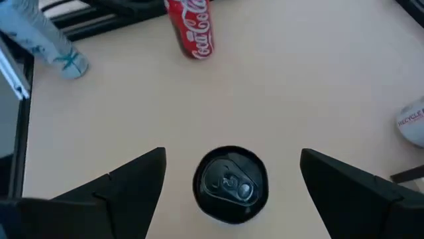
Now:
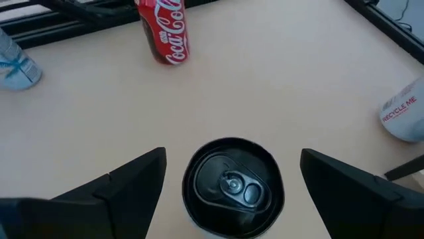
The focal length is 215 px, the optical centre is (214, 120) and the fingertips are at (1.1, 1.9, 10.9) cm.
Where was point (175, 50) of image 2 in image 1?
[201, 47]
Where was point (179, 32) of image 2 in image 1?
[204, 31]
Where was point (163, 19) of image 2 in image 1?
[189, 21]
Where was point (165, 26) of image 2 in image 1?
[191, 26]
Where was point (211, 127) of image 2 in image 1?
[228, 126]
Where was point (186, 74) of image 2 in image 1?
[210, 69]
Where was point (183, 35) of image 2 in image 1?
[208, 33]
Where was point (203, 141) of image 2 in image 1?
[217, 142]
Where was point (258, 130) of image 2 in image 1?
[269, 131]
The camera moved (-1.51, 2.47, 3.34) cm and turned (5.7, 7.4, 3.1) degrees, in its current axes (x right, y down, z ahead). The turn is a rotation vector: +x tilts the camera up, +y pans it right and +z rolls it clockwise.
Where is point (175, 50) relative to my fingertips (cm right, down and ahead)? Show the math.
In image 1: (201, 47)
Lens distortion: small
Corrected for the turn = (201, 47) rotated by (-5.7, -7.4, -3.1) degrees = (170, 71)
Shift in y = 71 - 50 = 21 px
Pixels from centre = 71 - 120 = -49 px
Depth = (focal length × move down - pixels from centre × move ahead) / shift = (215 × 2.47 - (-49) × 3.34) / 21 = (531.05 - (-163.66)) / 21 = 694.71 / 21 = 33.1 cm
Right of the camera = (x - centre x) × depth / focal length = (175 - 214) × 33.1 / 215 = -6.0 cm
Down from the camera = (y - centre y) × depth / focal length = (50 - 120) × 33.1 / 215 = -10.8 cm
Offset = (right, down, depth) - fingertips = (-6.0, -10.8, 33.1) - (1.1, 1.9, 10.9) = (-7.1, -12.7, 22.2) cm
Between the fingers? no
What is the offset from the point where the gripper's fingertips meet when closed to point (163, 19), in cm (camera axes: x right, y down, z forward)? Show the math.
In image 1: (189, 21)
Lens distortion: small
Corrected for the turn = (189, 21) rotated by (-5.7, -7.4, -3.1) degrees = (157, 46)
Shift in y = 46 - 19 = 27 px
Pixels from centre = 46 - 120 = -74 px
Depth = (focal length × move down - pixels from centre × move ahead) / shift = (215 × 2.47 - (-74) × 3.34) / 27 = (531.05 - (-247.16)) / 27 = 778.21 / 27 = 28.8 cm
Right of the camera = (x - centre x) × depth / focal length = (163 - 214) × 28.8 / 215 = -6.8 cm
Down from the camera = (y - centre y) × depth / focal length = (19 - 120) × 28.8 / 215 = -13.5 cm
Offset = (right, down, depth) - fingertips = (-6.8, -13.5, 28.8) - (1.1, 1.9, 10.9) = (-7.9, -15.4, 17.9) cm
Between the fingers? no
